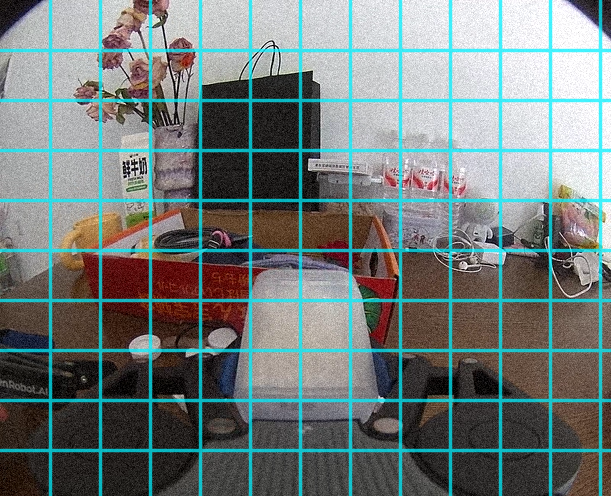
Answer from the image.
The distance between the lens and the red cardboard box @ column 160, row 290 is 24 cm.
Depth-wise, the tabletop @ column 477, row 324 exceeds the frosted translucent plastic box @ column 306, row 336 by 15 cm.
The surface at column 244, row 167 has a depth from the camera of 52 cm.
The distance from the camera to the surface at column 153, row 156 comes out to 53 cm.
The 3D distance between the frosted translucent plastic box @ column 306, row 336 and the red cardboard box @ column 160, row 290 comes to 18 cm.
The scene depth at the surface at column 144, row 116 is 49 cm.
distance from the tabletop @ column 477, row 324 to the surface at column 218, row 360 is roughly 28 cm
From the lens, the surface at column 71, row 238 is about 33 cm away.
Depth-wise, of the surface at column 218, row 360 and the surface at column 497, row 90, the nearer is the surface at column 218, row 360.
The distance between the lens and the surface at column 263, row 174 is 52 cm.
